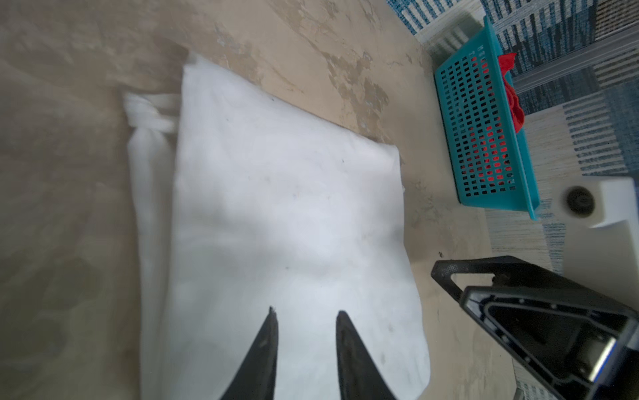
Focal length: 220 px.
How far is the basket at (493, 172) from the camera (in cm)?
39.0
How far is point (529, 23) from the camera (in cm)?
46.9
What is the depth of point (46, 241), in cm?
9.2
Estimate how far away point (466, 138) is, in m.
0.433
